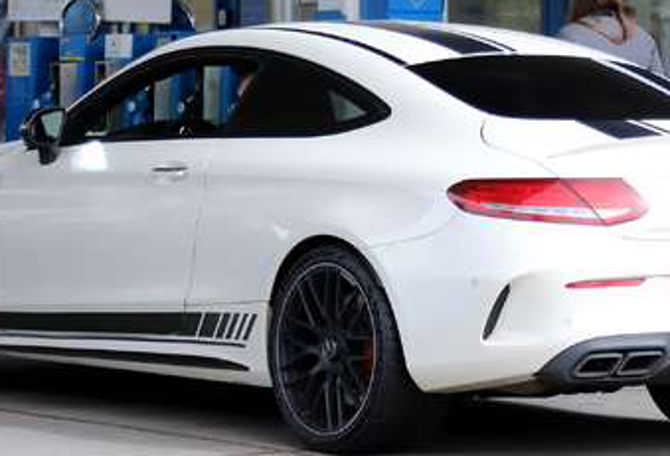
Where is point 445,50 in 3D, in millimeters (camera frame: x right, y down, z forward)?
(394, -633, 6669)

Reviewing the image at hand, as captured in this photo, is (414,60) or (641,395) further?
(641,395)

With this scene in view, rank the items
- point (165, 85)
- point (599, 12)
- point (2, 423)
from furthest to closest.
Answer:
1. point (165, 85)
2. point (599, 12)
3. point (2, 423)

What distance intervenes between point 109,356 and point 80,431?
428 mm

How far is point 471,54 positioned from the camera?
21.8ft

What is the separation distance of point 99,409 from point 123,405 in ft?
0.51

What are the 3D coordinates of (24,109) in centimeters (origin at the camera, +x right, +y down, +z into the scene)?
(-215, -82, 1303)

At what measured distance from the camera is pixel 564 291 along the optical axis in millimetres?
5764

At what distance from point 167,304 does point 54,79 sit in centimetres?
632

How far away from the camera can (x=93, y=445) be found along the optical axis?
21.4 ft

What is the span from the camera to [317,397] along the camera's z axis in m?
6.35

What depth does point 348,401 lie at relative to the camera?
6222mm

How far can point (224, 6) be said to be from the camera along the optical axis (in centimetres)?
1677

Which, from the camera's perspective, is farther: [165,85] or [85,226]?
[165,85]

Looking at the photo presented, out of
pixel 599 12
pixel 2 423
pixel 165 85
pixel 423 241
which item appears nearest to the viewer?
pixel 423 241

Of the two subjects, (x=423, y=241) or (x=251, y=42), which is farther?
(x=251, y=42)

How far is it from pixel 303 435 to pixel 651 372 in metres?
1.23

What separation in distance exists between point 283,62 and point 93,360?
4.61ft

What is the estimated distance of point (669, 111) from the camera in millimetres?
6597

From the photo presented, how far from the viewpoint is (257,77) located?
6.92 meters

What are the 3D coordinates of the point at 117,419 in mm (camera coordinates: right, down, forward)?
(-828, 730, 7204)

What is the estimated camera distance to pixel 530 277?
18.9 feet

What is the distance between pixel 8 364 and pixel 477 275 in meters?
4.00
